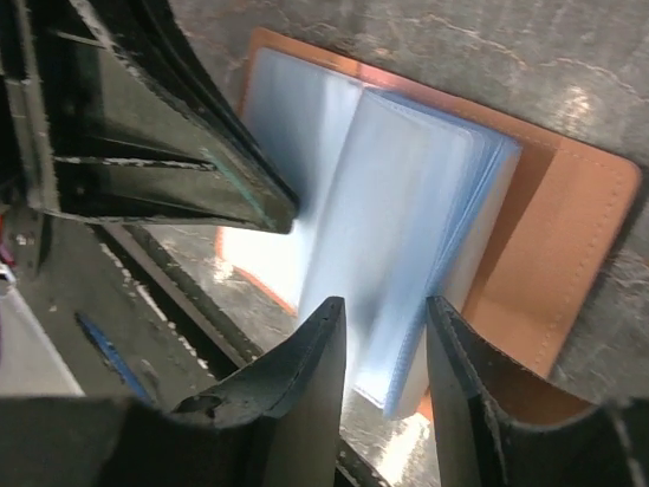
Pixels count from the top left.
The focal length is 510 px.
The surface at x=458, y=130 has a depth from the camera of 14.4 centimeters.
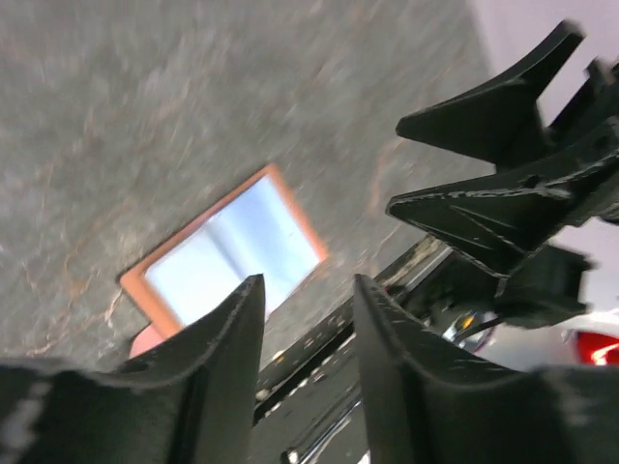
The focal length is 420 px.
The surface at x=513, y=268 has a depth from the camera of 23.8 centimeters.
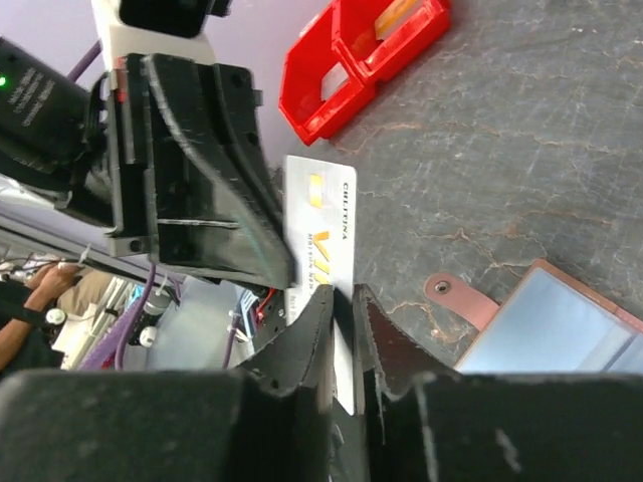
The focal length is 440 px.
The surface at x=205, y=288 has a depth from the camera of 75.4 centimeters.
